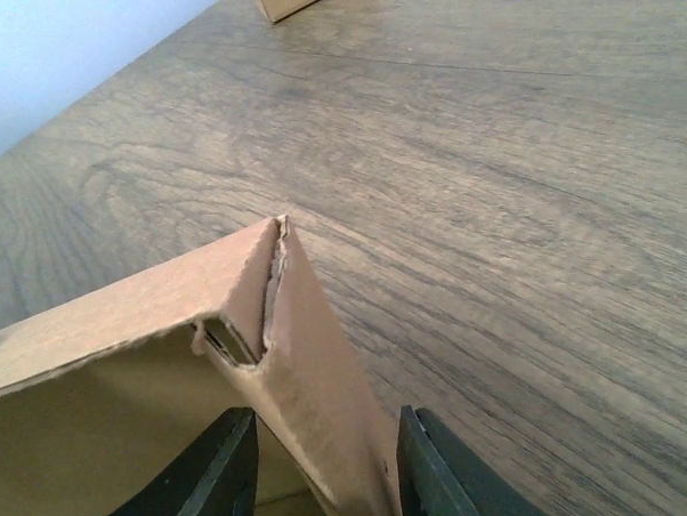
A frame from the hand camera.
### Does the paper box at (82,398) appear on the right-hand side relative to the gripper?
No

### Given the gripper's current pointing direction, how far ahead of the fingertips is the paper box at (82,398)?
I'd say 0.025 m.

